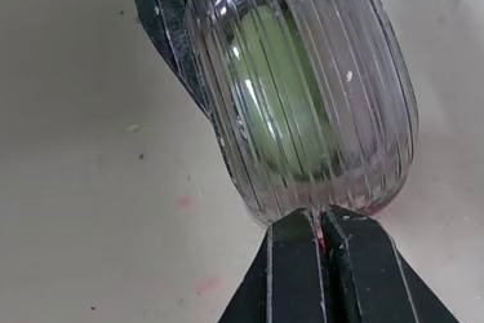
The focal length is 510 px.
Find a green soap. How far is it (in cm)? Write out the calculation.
Pixel: (291, 133)
Endpoints: (248, 13), (307, 177)
Apparent size = √((307 − 248)² + (177 − 13)²) = 174 px
Real size ≈ 4.5 cm
Distance = focal length × real size / apparent size = 510 × 4.5 / 174 = 13.2 cm
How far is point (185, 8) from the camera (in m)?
0.15
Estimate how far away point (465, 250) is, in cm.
18.8
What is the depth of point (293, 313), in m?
0.07
